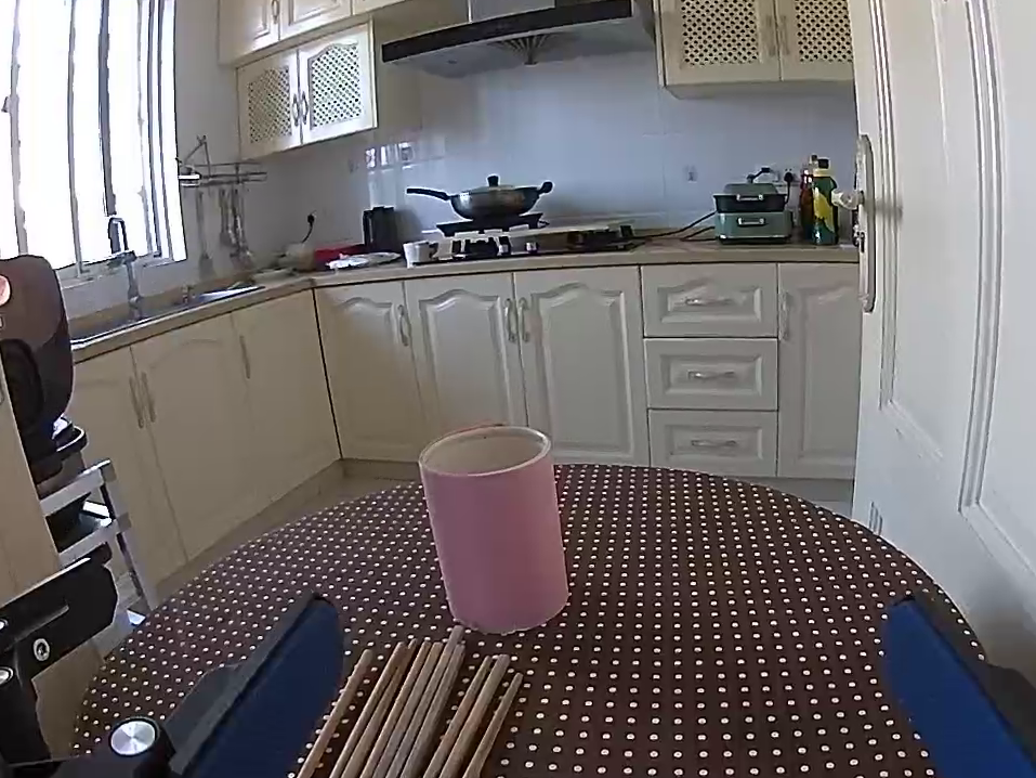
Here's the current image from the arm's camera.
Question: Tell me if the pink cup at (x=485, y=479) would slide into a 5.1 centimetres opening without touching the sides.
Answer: No.

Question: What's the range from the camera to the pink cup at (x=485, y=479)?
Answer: That's 35.7 centimetres.

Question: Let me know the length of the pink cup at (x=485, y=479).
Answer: Looks like 13.0 centimetres.

